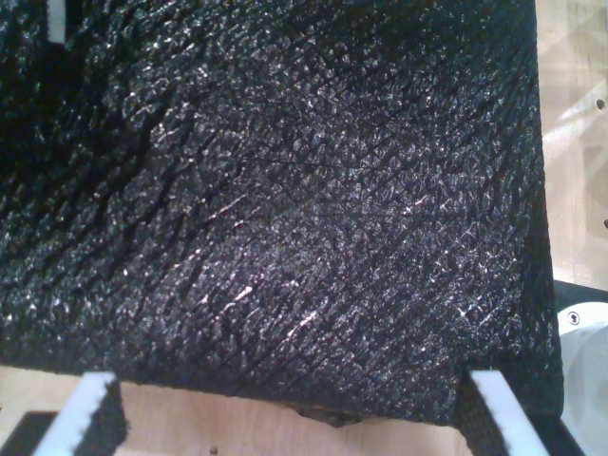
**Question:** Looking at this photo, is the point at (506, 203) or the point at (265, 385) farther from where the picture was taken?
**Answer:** the point at (506, 203)

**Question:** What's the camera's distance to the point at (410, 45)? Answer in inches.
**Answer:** around 12.8 in

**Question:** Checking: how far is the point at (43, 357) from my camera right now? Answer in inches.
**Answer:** around 8.7 in

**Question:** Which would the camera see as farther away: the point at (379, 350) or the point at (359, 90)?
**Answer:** the point at (359, 90)

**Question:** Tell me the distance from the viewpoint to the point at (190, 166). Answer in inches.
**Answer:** around 10.2 in

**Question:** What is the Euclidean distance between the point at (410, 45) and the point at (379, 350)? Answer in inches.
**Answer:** around 6.8 in

